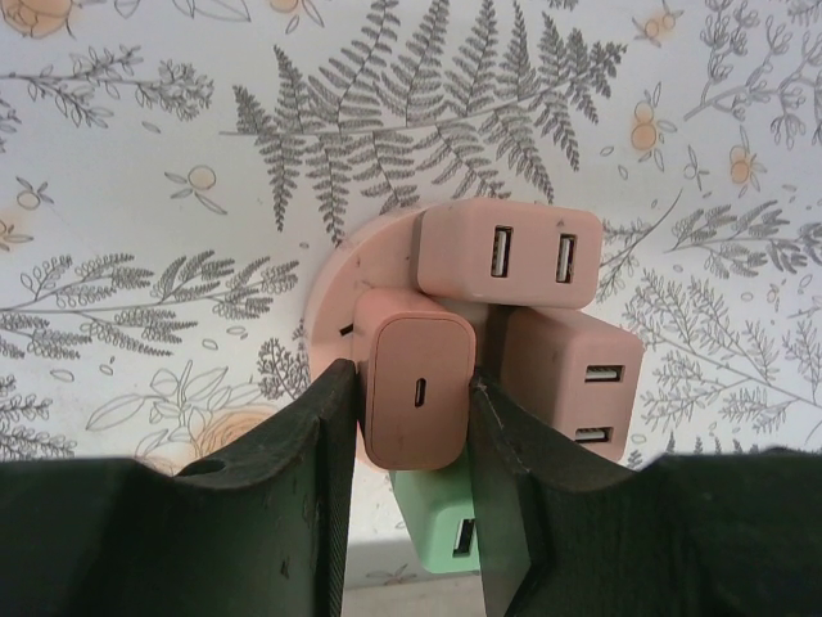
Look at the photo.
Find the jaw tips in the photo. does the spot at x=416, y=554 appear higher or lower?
Lower.
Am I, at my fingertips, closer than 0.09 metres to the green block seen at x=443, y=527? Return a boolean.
True
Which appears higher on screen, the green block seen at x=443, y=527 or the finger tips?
The finger tips.
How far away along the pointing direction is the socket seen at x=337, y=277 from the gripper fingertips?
0.029 metres.
